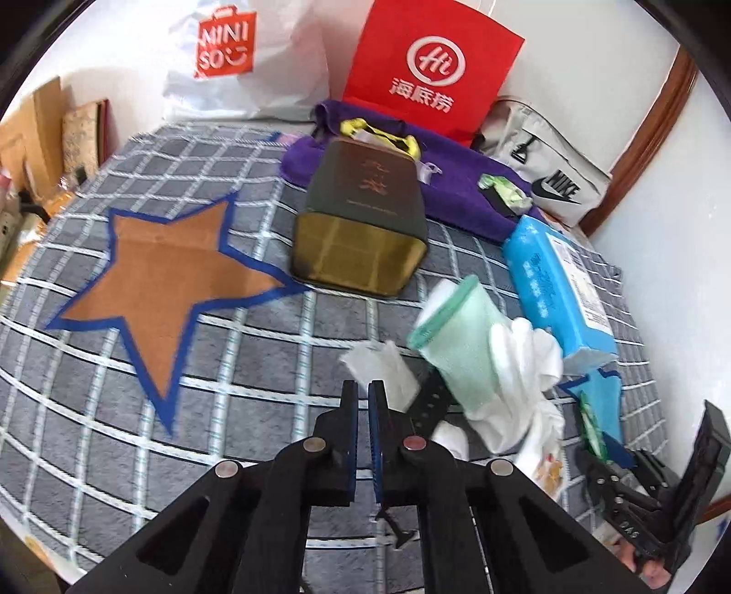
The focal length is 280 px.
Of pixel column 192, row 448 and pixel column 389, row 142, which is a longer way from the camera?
Comparing pixel column 389, row 142 and pixel column 192, row 448, the more distant object is pixel column 389, row 142.
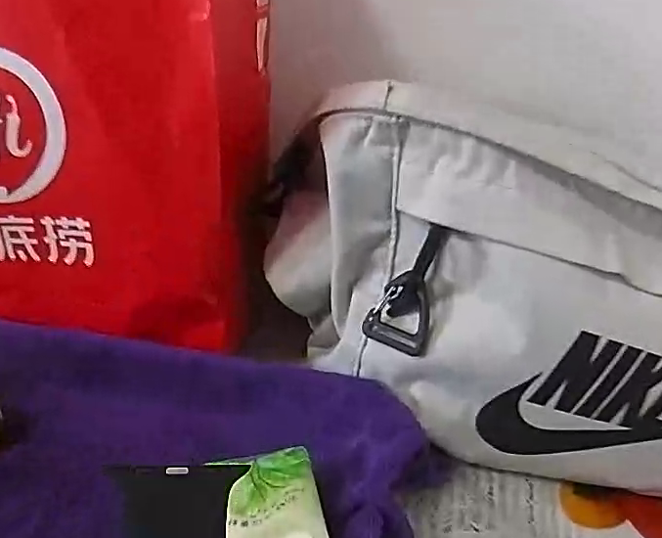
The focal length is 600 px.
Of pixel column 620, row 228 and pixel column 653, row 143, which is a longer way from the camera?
Comparing pixel column 653, row 143 and pixel column 620, row 228, the more distant object is pixel column 653, row 143.
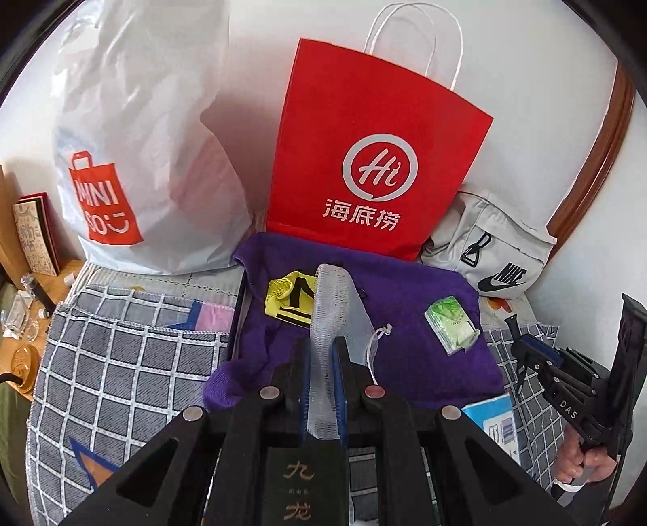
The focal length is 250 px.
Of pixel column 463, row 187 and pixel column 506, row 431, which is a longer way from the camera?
Comparing pixel column 506, row 431 and pixel column 463, row 187, the more distant object is pixel column 463, row 187.
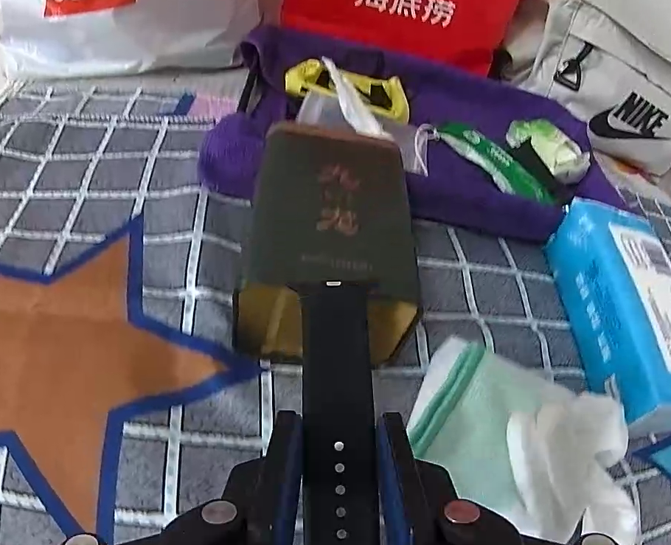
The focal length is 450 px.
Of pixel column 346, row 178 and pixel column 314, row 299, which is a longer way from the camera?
Comparing pixel column 314, row 299 and pixel column 346, row 178, the more distant object is pixel column 346, row 178.
